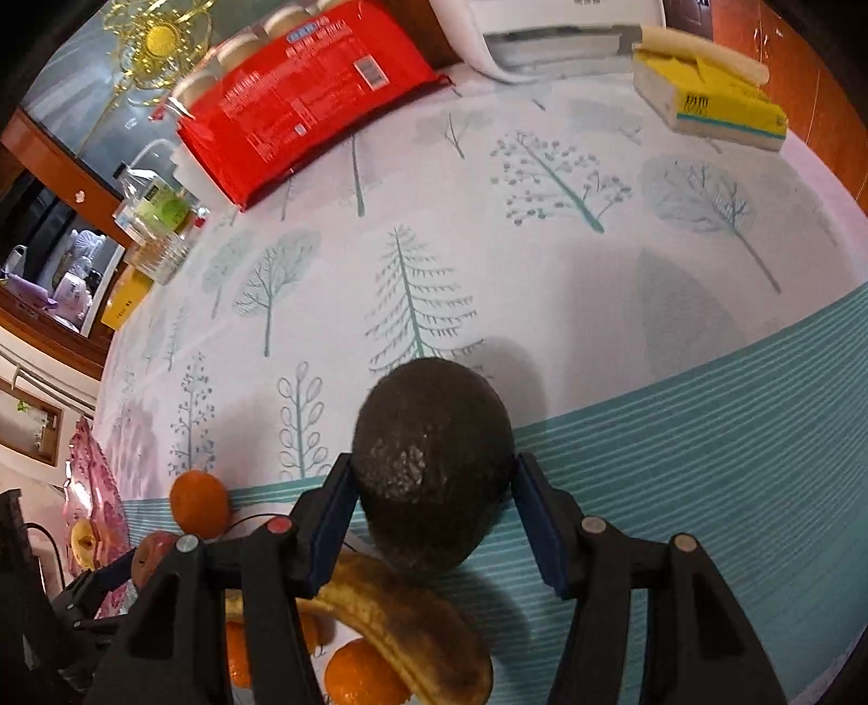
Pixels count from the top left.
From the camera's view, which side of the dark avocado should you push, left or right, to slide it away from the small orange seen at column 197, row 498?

left

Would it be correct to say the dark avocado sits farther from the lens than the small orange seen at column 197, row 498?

no

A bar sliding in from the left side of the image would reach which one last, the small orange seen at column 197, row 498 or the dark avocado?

the dark avocado

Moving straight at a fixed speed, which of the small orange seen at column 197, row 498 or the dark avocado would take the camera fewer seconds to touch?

the dark avocado

